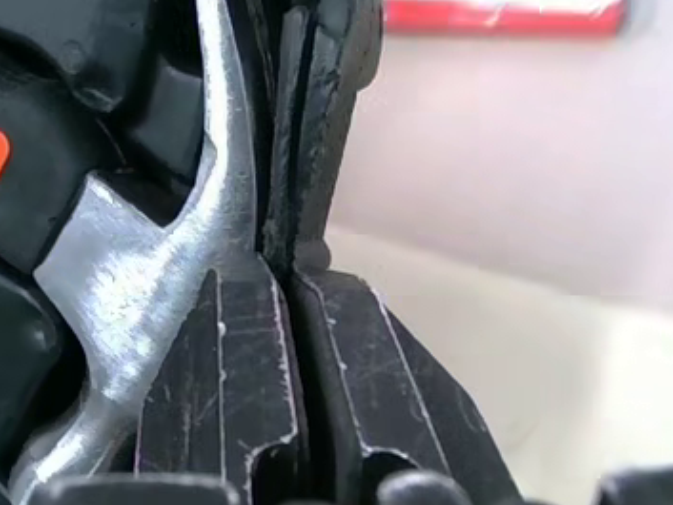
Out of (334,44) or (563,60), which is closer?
(334,44)

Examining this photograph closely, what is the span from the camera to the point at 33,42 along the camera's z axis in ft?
0.38

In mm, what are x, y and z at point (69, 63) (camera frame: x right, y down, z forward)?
(-42, -30, 114)

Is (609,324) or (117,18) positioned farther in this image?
(609,324)

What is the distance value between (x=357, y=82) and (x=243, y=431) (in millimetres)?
60

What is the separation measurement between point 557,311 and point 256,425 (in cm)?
18.8

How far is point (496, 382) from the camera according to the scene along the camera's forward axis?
22.2cm

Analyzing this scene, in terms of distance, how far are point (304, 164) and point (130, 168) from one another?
32 millimetres

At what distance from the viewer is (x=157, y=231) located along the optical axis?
11.0 centimetres

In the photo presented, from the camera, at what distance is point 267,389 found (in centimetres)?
6.8

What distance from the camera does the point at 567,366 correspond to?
0.23 meters

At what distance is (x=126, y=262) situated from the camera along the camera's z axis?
113 mm

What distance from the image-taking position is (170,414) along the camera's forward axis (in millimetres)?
68

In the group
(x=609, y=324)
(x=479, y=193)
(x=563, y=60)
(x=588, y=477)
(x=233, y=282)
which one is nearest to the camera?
(x=233, y=282)

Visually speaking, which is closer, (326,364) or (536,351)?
(326,364)

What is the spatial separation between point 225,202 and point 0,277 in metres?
0.05

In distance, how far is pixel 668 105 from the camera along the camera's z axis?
0.990ft

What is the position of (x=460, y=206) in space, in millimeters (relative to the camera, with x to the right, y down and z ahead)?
(42, -16, 269)

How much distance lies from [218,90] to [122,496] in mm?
67

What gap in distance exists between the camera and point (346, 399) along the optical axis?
6.9 centimetres

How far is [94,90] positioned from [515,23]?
0.24m

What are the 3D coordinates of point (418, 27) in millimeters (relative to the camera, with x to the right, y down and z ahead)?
(33, -92, 319)

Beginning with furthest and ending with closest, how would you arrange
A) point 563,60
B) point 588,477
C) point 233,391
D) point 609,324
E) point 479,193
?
point 563,60
point 479,193
point 609,324
point 588,477
point 233,391
